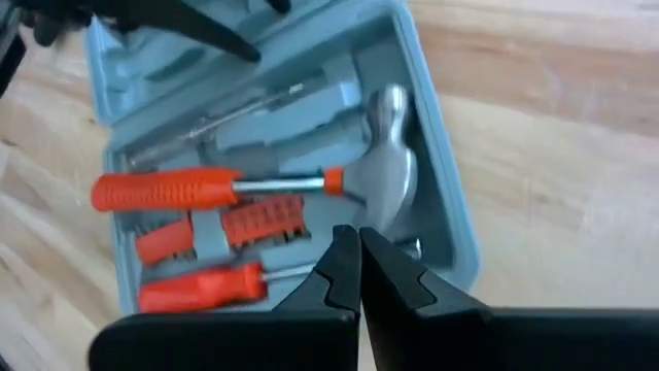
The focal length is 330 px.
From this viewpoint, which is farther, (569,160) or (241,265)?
(241,265)

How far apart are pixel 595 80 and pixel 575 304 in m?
0.084

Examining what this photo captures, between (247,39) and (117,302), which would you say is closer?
(247,39)

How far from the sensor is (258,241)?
6.83 inches

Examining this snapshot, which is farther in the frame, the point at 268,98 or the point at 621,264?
the point at 268,98

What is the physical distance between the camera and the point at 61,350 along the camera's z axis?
0.272 metres

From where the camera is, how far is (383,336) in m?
0.075

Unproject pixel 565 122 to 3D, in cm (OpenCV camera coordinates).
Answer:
(9.1, -2.5, 12.8)

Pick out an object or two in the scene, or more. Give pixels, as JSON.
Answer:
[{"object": "hammer", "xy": [389, 186]}]

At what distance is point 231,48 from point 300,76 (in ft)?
0.113

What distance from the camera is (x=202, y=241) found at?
0.599 ft

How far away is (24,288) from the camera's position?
300mm

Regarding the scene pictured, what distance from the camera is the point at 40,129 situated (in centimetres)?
29.6

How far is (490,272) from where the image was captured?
0.450 ft

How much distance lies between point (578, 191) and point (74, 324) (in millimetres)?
347

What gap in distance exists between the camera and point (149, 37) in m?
0.201

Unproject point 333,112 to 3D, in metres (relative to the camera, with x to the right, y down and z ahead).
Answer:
(0.001, -0.034, 0.153)

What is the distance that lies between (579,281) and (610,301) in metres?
0.011
